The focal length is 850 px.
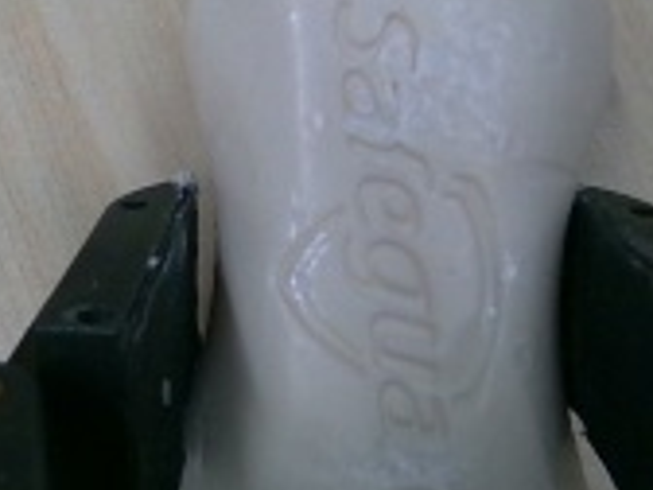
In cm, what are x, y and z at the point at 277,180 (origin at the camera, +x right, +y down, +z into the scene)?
(-0.4, -0.6, 7.7)

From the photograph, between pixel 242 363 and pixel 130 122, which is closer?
pixel 242 363

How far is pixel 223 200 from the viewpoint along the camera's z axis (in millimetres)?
82

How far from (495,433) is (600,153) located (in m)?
0.060

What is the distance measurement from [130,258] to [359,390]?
0.94 inches

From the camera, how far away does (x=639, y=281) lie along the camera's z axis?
2.99 inches

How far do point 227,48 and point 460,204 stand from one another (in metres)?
0.027

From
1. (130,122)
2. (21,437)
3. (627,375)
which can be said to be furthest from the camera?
(130,122)

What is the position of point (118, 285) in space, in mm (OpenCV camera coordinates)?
(-18, 3, 72)

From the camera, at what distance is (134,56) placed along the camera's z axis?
116 mm

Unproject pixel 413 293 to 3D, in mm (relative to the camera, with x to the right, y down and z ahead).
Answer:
(8, 4, 75)

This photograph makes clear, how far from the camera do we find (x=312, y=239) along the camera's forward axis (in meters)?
0.075

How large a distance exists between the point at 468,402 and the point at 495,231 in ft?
0.050

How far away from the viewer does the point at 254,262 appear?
0.254 ft

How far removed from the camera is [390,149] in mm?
76

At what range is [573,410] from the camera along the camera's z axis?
9.0 cm

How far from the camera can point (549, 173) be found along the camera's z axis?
8.2cm

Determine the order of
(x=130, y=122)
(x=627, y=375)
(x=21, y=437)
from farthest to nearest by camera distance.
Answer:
(x=130, y=122) → (x=627, y=375) → (x=21, y=437)

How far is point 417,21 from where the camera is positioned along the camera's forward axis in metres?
0.077

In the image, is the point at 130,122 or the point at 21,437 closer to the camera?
the point at 21,437

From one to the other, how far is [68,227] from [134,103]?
0.064 ft
